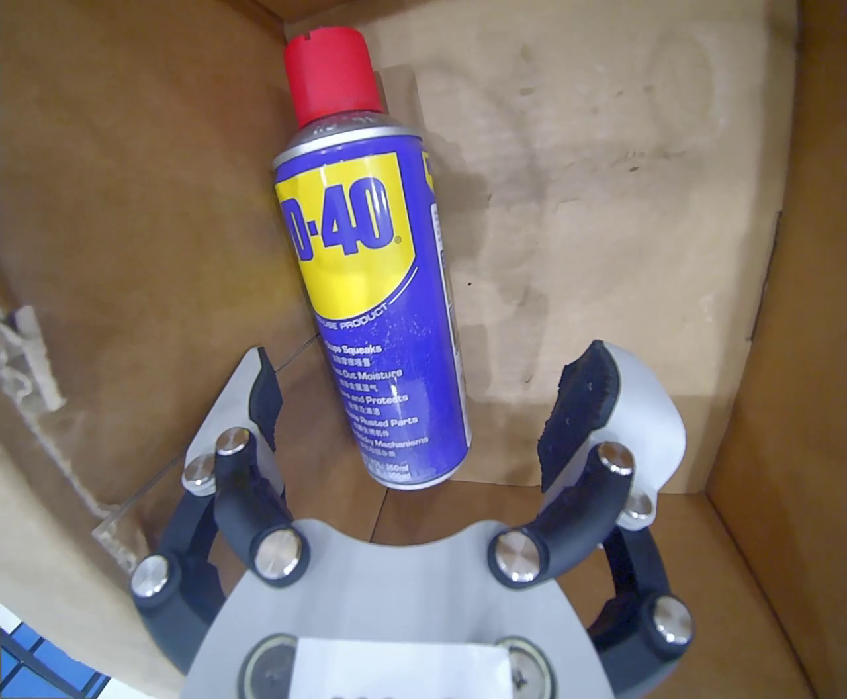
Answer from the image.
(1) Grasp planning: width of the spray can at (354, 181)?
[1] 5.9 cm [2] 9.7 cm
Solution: 1
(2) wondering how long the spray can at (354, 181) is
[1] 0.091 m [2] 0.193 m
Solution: 2
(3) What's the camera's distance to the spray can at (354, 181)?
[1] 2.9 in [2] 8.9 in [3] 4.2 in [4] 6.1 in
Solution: 3
